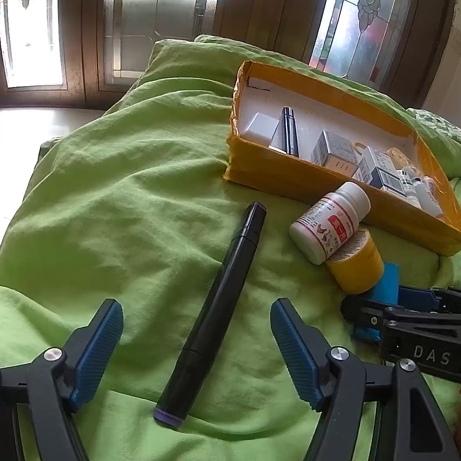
The real-world width of the long black marker at (193, 364) is close to 16 millimetres.
The long black marker at (193, 364) appears at a camera distance of 106 millimetres.
The z-distance from the camera to the yellow box is 181 millimetres.
